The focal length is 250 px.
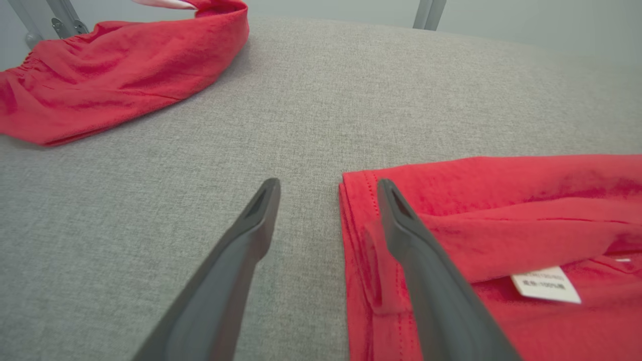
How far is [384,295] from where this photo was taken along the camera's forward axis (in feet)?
0.363

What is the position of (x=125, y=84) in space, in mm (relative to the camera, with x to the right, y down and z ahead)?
(-140, -64, 171)

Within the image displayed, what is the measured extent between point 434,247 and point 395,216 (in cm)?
1.6

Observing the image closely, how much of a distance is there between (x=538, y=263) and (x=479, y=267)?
0.100 feet

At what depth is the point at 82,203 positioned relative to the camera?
14.0 centimetres

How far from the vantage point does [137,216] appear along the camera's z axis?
5.42 inches

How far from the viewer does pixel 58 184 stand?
5.82 inches

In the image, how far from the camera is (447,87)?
22.8cm

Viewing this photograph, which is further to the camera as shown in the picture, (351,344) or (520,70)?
(520,70)

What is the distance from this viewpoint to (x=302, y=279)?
0.405 ft

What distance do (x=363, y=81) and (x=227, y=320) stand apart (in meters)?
0.216

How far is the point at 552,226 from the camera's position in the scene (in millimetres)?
114

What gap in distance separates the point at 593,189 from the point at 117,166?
0.299 m

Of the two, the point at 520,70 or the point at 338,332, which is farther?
the point at 520,70

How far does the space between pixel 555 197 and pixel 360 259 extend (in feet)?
0.392

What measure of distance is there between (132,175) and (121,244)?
0.151ft

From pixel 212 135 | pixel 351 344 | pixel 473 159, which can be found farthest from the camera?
pixel 212 135

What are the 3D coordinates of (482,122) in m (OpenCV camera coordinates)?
(0.131, -0.041, 0.196)

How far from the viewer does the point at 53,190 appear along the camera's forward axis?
0.145 m

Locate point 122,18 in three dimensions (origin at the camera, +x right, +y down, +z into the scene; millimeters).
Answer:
(-562, -438, 663)

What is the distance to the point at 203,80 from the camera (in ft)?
0.663

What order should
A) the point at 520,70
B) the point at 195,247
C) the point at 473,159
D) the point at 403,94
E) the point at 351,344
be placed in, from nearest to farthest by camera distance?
the point at 351,344, the point at 195,247, the point at 473,159, the point at 403,94, the point at 520,70

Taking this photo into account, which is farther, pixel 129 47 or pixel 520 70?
pixel 520 70
